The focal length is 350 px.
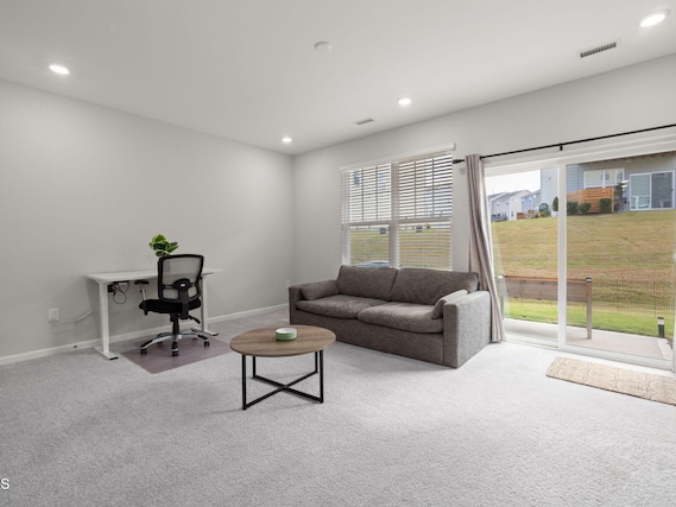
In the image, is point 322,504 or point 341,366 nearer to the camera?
point 322,504

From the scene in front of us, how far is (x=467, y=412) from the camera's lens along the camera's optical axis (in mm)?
2328

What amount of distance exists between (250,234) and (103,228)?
1957 millimetres

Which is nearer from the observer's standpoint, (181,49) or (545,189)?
(181,49)

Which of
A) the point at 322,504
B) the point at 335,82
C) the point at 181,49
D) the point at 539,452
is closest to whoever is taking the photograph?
the point at 322,504

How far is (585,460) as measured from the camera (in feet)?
5.89

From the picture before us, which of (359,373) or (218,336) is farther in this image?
(218,336)

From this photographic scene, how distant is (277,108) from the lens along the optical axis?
408 centimetres

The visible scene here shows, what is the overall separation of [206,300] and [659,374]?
16.4ft

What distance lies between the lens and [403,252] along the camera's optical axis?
478 centimetres

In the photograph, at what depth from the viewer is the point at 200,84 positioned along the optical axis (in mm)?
3485

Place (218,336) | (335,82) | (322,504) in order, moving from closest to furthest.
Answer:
1. (322,504)
2. (335,82)
3. (218,336)

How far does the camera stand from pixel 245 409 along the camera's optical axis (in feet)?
8.00

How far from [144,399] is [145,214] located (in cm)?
258

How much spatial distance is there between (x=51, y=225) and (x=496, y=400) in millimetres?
4563

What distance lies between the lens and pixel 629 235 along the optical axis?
320 centimetres

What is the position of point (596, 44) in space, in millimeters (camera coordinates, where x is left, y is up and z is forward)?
(-2089, 1684, 2705)

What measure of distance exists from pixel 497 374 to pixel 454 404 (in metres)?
0.76

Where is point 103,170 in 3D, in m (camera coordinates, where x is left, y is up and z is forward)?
(2.70, 0.96, 4.09)

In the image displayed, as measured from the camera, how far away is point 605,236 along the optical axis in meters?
3.33

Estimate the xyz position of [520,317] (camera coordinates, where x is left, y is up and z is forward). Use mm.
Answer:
(-2118, -742, 3914)

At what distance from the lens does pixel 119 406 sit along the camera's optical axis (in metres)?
2.54

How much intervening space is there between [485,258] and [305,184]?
3.33m
